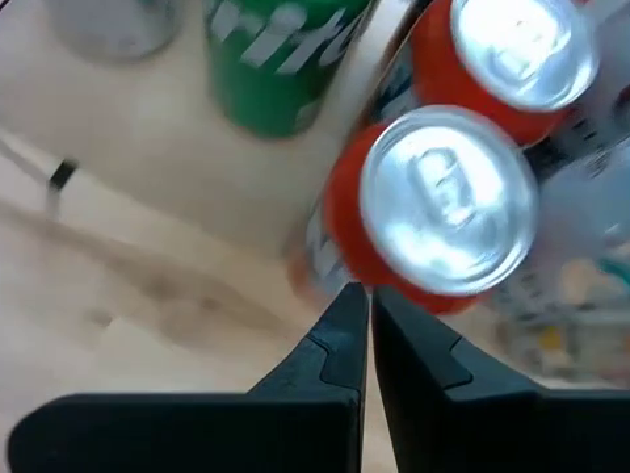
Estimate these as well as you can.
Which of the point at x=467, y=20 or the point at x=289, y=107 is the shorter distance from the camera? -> Closer: the point at x=467, y=20
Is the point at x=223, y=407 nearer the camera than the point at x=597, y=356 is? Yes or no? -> Yes
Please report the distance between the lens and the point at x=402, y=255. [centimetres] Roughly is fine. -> The depth is 11 centimeters.
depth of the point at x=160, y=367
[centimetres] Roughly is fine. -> The depth is 34 centimeters.
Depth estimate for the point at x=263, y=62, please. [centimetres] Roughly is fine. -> Its depth is about 17 centimeters.
